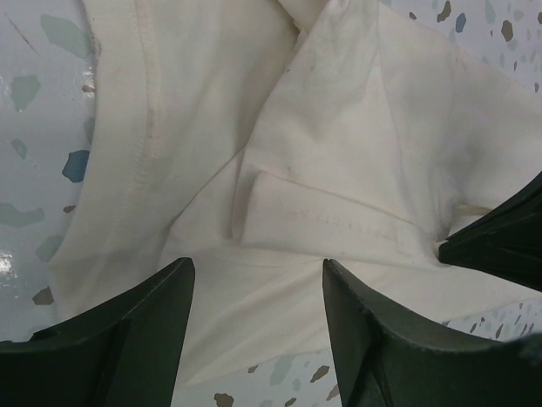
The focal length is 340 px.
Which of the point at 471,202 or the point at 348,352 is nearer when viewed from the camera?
the point at 348,352

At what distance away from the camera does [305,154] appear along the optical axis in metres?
0.198

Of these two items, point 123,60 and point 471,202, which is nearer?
point 123,60

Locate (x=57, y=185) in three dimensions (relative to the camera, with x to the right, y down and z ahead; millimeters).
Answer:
(-97, -8, 154)

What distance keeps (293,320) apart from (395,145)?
0.463ft

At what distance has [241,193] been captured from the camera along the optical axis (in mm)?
190

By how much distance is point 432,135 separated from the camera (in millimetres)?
277

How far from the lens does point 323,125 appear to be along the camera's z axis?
0.198 meters

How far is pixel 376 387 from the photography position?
73 millimetres

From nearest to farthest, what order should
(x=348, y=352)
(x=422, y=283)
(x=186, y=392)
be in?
(x=348, y=352)
(x=186, y=392)
(x=422, y=283)

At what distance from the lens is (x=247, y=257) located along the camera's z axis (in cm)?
20.3

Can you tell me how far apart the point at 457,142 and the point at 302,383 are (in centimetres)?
24.1

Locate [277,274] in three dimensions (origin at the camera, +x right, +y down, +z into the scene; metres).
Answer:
(0.004, 0.046, 0.219)

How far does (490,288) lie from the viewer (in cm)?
38.2

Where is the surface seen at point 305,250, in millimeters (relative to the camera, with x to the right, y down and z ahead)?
(21, 29, 205)

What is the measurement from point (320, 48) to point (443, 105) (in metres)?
0.157

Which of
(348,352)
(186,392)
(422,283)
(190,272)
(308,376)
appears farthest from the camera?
(422,283)

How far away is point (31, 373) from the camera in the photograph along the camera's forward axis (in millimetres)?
48

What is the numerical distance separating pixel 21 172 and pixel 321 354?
0.229m

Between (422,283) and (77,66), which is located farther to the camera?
(422,283)

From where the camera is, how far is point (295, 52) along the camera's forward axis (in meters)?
0.190

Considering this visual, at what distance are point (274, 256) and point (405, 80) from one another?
0.163 meters

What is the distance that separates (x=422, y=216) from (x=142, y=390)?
25.8 cm
